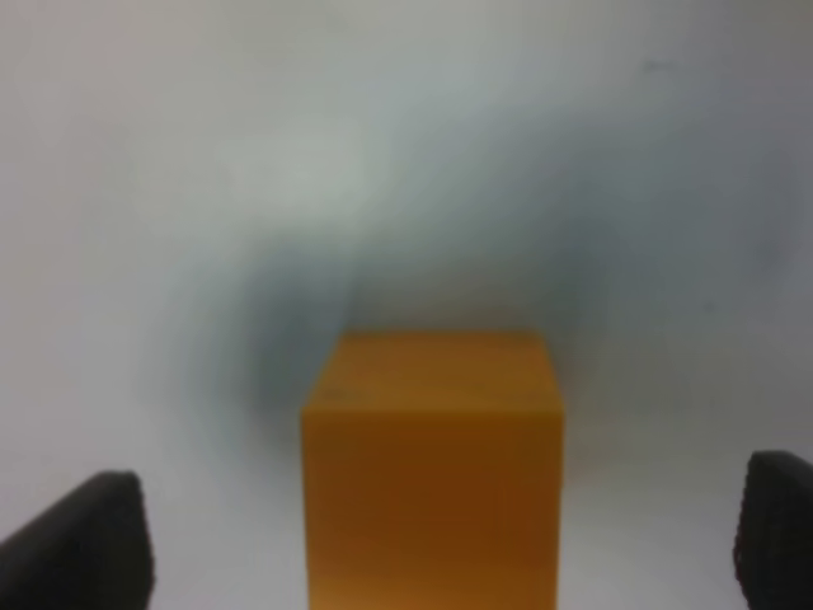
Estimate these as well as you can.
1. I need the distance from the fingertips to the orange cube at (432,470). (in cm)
0.8
